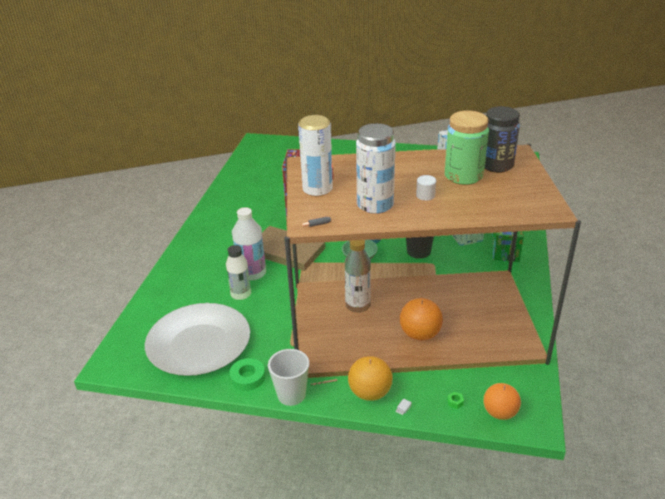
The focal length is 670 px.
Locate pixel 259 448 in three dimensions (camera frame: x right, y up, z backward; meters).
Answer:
(-0.234, -0.642, -2.155)

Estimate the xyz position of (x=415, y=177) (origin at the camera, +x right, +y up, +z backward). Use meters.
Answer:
(0.151, 0.131, -1.222)

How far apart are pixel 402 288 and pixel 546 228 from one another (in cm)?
42.9

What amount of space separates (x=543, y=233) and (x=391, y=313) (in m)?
0.491

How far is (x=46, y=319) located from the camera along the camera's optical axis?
2703 mm

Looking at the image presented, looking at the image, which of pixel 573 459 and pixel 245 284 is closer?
pixel 245 284

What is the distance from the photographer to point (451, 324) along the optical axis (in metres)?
1.356

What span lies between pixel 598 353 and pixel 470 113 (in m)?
1.605

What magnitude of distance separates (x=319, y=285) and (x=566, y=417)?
119.8 centimetres

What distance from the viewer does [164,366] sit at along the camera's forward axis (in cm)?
127.7

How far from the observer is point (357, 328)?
1.354 meters

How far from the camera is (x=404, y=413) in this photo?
3.902 feet

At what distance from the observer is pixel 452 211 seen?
1.125 m

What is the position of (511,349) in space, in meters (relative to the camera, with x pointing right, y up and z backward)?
(0.346, -0.194, -1.293)

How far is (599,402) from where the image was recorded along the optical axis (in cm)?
226.4

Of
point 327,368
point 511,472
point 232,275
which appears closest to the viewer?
point 327,368

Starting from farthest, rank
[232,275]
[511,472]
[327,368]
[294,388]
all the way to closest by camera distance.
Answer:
[511,472] > [232,275] > [327,368] > [294,388]

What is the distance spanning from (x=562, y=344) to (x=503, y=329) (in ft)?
4.203

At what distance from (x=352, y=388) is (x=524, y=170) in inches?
19.98

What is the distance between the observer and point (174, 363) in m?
1.297

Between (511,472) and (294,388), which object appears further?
(511,472)

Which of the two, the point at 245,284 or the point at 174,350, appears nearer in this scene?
the point at 174,350

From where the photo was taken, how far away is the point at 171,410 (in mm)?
2296
